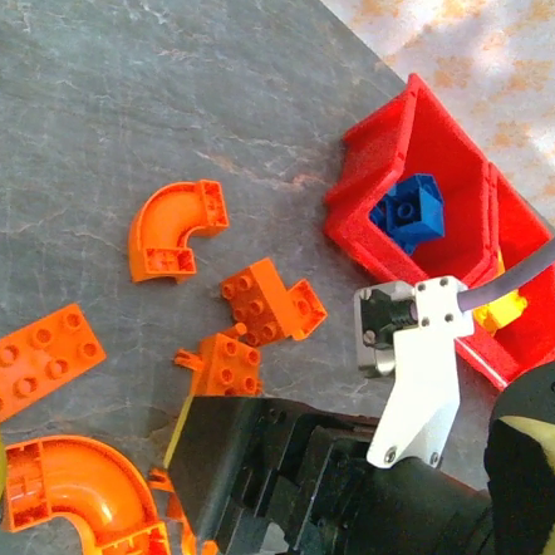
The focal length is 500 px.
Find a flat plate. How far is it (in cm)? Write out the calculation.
Pixel: (23, 359)
Opposite edges: (9, 334), (42, 397)
Span in the image = sqrt((42 - 9)^2 + (397 - 334)^2) = 71 px
Physical span: about 3.1 cm
Distance from the camera = focal length * physical span / span in the image = 500 * 3.1 / 71 = 21.8 cm
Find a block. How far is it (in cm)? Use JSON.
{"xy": [270, 300], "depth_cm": 29.4}
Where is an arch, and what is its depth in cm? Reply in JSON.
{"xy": [173, 226], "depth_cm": 29.4}
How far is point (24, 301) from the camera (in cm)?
23.7
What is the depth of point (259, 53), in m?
0.438
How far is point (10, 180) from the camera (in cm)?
25.4
